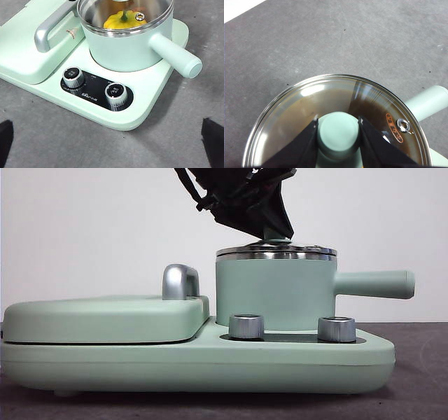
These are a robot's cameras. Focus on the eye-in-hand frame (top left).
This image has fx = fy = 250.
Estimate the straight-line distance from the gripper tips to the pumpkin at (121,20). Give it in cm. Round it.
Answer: About 33 cm.
